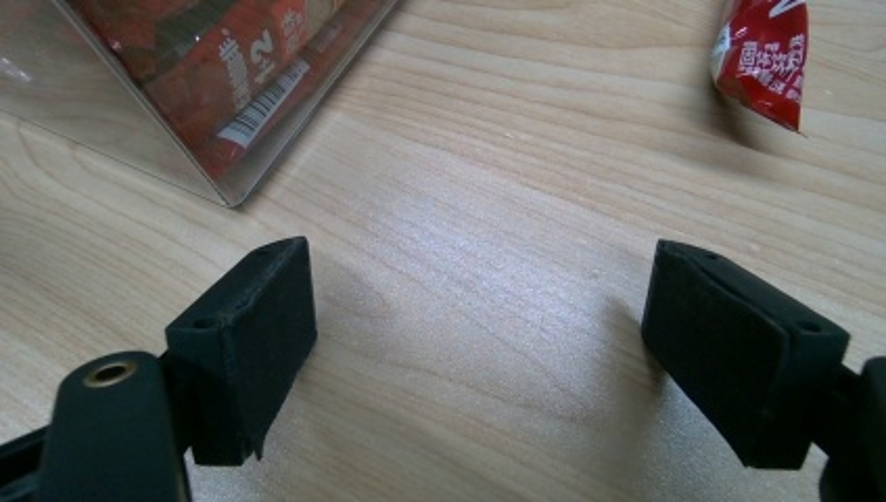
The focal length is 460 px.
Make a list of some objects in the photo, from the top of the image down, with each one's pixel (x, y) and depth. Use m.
red snack packet: [327, 47], 0.124 m
red snack packet: [239, 57], 0.097 m
red snack packet: [757, 59], 0.118 m
clear plastic box: [199, 97], 0.092 m

